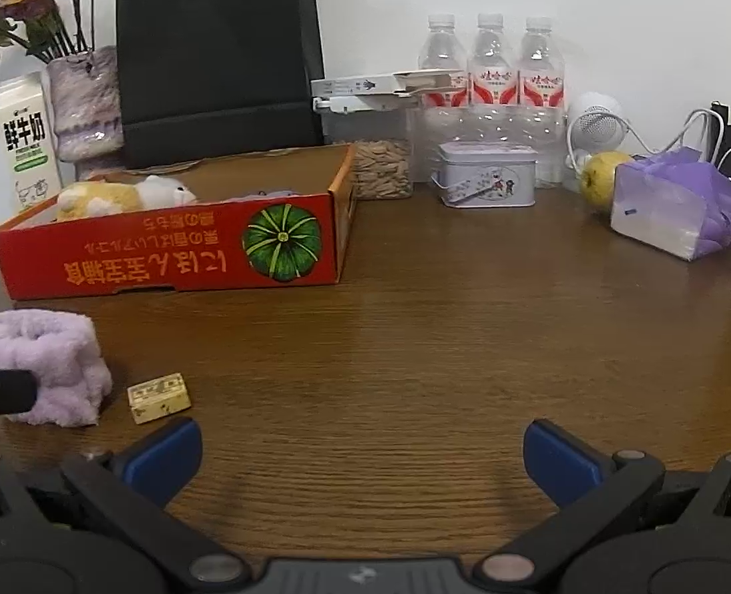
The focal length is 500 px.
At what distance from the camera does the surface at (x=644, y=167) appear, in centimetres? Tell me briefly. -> The distance from the camera to the surface at (x=644, y=167) is 39.2cm.
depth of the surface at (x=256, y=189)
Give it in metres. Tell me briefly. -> From the viewpoint of this photo, the surface at (x=256, y=189) is 0.560m away.
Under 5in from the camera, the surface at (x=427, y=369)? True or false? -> False.
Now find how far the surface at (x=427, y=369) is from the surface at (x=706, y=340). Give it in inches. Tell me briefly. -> The actual distance between the surface at (x=706, y=340) and the surface at (x=427, y=369) is close to 7.3in.
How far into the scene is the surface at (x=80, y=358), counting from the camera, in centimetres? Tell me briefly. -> Seen from the camera, the surface at (x=80, y=358) lies at a depth of 21.8cm.
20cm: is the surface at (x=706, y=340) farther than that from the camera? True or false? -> True.
